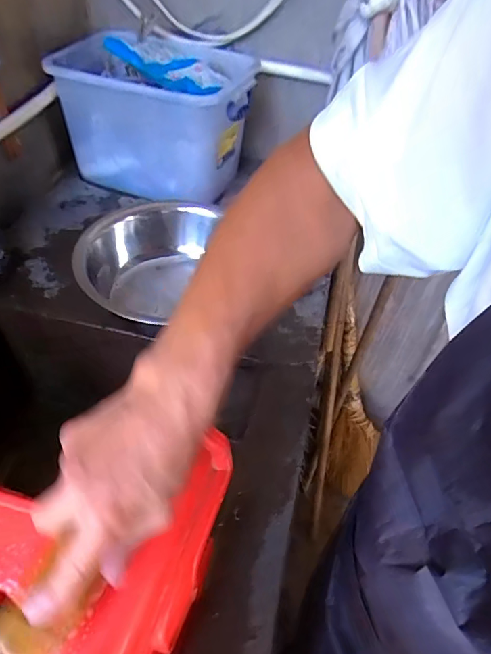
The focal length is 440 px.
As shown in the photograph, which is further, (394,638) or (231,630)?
(231,630)

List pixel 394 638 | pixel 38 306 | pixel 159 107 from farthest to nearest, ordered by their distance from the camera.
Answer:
pixel 159 107 → pixel 38 306 → pixel 394 638

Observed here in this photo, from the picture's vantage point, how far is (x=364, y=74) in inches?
12.54

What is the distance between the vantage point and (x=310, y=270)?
327mm

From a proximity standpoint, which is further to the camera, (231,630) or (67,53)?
(67,53)

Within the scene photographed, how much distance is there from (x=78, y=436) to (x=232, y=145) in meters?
0.79

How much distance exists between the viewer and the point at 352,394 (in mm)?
1281

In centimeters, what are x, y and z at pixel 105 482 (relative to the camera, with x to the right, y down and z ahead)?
(-8.2, 9.2, 23.7)

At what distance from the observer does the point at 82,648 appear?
0.824 ft

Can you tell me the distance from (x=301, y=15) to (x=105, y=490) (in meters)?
0.97

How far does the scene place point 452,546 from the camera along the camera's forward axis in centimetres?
24.2

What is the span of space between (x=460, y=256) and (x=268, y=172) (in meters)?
0.14

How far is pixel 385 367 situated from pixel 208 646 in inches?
45.13

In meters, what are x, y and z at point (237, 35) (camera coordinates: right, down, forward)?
(-0.025, -0.527, 0.987)

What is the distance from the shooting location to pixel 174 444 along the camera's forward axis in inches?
9.95

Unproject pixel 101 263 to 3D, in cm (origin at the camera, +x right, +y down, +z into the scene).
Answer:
(-22.5, -8.7, 70.1)

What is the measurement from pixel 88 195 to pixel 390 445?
0.83 m

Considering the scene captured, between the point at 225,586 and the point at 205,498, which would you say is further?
the point at 225,586

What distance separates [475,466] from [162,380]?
0.569 ft

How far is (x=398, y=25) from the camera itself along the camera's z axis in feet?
2.84

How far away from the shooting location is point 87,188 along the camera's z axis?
3.176 ft

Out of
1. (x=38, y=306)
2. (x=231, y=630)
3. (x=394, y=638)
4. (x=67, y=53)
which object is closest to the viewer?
(x=394, y=638)

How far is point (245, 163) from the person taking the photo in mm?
1057
